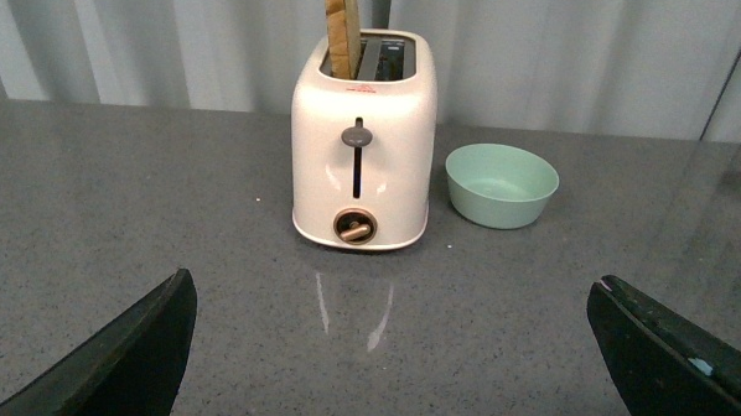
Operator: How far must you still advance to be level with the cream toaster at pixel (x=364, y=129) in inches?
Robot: 11.0 inches
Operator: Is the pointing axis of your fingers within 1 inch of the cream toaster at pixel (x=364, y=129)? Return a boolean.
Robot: False
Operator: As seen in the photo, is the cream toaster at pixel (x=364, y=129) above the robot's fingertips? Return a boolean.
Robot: True
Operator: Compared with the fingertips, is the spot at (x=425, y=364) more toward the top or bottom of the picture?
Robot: Bottom
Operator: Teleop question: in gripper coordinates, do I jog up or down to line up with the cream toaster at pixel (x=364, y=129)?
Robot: Down
